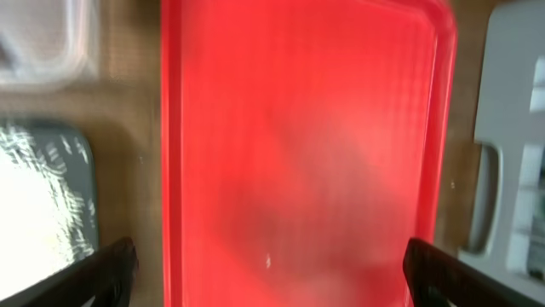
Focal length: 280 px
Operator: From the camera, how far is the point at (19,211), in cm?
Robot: Approx. 18.4 cm
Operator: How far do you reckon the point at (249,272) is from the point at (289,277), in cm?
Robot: Approx. 4.5 cm
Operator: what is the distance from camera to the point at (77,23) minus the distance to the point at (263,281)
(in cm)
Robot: Approx. -7.9 cm
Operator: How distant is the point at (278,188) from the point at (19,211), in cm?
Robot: Approx. 19.1 cm
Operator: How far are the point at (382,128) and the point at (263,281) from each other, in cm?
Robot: Approx. 19.9 cm
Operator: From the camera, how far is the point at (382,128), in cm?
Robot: Approx. 29.6 cm
